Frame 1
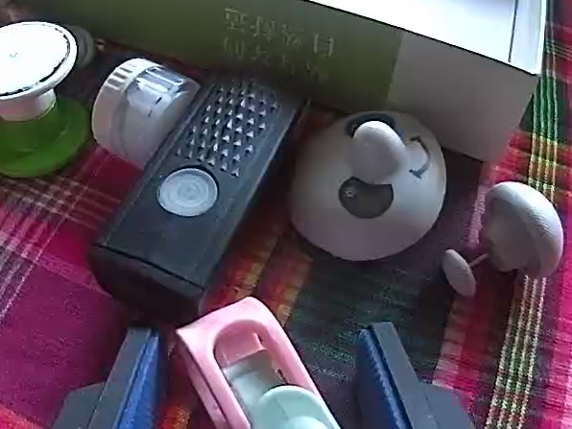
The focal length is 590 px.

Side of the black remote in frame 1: left.
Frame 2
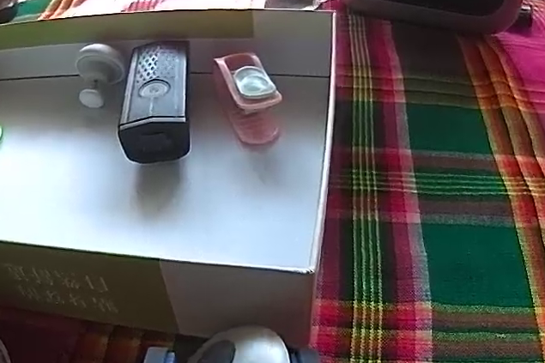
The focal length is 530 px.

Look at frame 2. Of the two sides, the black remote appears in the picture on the left.
